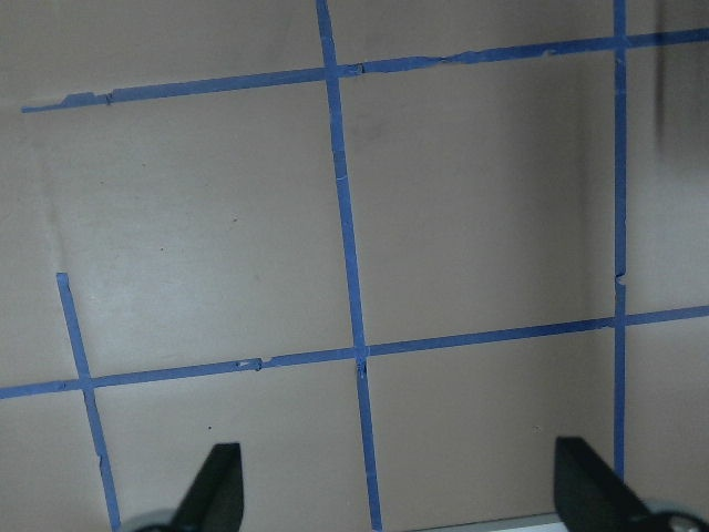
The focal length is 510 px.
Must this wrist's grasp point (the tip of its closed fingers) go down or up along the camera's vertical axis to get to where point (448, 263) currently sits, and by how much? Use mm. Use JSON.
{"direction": "up", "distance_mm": 62}

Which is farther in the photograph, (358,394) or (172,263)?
(358,394)

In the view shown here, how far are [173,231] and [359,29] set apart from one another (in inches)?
8.82

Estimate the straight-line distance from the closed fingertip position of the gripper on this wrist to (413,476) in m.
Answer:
0.377

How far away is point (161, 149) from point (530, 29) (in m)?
0.313

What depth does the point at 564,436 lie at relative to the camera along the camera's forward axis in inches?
19.85

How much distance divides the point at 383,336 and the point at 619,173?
251 millimetres

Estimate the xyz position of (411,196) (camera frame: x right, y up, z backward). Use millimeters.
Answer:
(47, 61, -441)

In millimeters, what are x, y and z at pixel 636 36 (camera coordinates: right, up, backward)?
(229, 190, -419)

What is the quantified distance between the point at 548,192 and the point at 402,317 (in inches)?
6.62

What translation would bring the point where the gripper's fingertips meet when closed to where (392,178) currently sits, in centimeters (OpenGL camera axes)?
(1.8, 13.3, -27.6)

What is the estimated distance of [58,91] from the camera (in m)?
0.404

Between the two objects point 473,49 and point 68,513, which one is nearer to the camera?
point 473,49

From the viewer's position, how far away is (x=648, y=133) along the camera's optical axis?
0.439m

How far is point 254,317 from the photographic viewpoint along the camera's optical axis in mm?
458

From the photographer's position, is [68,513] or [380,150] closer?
[380,150]

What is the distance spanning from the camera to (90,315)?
1.472 ft

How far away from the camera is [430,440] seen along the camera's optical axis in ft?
1.630

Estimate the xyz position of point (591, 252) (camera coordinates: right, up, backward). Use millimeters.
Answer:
(210, 14, -462)

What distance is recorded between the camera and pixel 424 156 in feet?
1.422

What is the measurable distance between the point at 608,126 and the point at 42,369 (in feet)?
1.762

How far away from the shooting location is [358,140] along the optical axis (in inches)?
16.80

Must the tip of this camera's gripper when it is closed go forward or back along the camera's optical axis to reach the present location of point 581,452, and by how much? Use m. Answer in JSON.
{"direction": "back", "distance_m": 0.028}

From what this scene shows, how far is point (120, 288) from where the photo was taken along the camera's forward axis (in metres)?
0.444

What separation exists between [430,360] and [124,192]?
30.4cm
